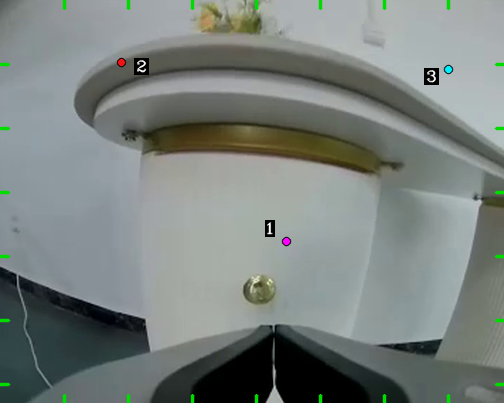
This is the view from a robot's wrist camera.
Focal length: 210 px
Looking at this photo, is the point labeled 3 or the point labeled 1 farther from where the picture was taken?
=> the point labeled 3
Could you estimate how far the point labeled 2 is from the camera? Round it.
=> 12 cm
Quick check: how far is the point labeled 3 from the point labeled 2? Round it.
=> 119 cm
